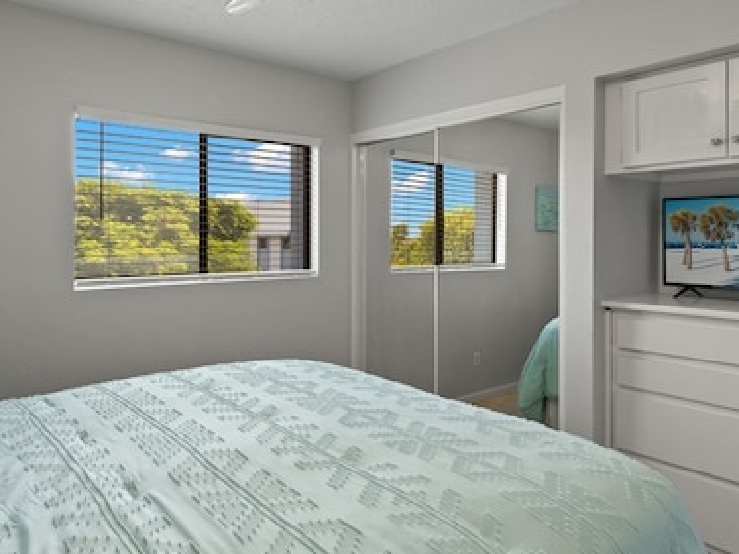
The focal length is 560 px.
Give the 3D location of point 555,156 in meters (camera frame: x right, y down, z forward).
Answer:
(0.94, -0.64, 2.99)

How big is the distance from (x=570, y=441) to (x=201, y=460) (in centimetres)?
104

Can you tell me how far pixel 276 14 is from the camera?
9.14 ft

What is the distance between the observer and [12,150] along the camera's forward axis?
2.53 metres

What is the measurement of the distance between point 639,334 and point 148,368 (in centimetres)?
254

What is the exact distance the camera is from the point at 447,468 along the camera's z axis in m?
1.47

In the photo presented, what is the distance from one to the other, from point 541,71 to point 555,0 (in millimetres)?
345

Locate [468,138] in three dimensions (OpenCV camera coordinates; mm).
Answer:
(579, -846, 3399)

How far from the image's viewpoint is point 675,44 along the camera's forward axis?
2.53m

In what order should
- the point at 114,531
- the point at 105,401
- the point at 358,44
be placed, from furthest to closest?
the point at 358,44, the point at 105,401, the point at 114,531

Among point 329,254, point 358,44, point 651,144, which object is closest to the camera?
point 651,144

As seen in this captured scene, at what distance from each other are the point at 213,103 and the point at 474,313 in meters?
2.08

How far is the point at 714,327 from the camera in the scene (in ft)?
8.39

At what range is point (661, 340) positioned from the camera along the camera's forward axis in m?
2.71

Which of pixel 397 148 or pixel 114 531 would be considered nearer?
pixel 114 531

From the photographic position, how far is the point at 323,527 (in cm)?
118

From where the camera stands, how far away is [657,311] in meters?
2.70

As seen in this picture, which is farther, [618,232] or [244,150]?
[244,150]

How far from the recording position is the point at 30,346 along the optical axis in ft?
8.73

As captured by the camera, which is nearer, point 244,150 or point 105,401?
point 105,401

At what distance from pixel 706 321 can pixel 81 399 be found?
8.35ft

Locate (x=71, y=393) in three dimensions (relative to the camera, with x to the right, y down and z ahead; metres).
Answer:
(-1.12, 0.44, 1.99)

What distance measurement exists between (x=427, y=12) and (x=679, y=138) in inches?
52.3
